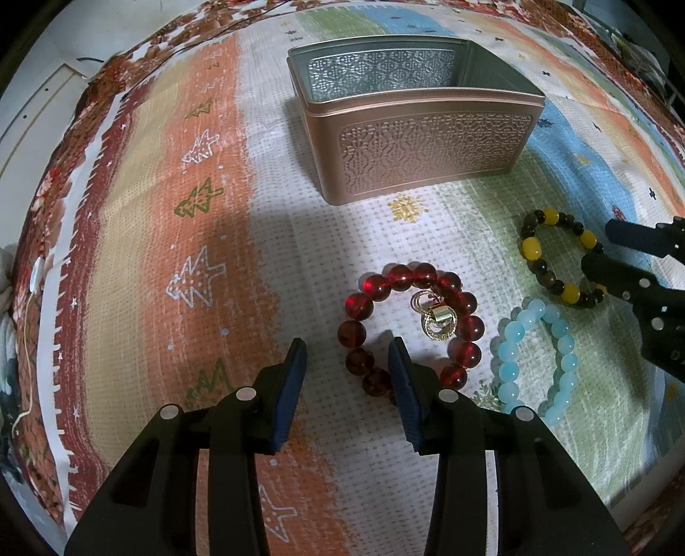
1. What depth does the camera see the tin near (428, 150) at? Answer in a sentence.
The tin near (428, 150) lies at roughly 123 mm from the camera.
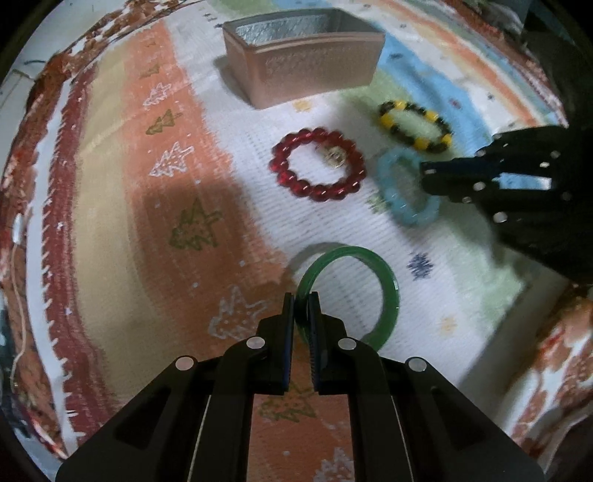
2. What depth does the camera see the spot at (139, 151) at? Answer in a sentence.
The spot at (139, 151) lies at roughly 169 mm from the camera.
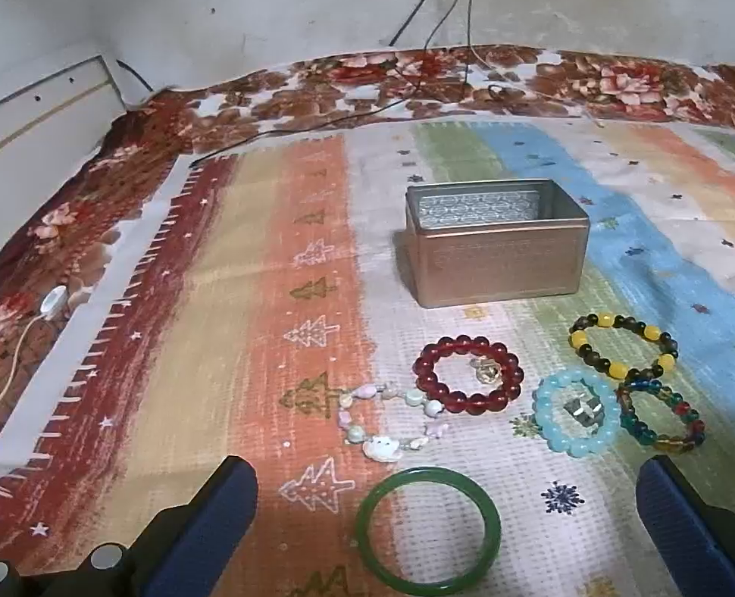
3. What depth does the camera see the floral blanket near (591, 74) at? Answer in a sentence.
The floral blanket near (591, 74) lies at roughly 939 mm from the camera.
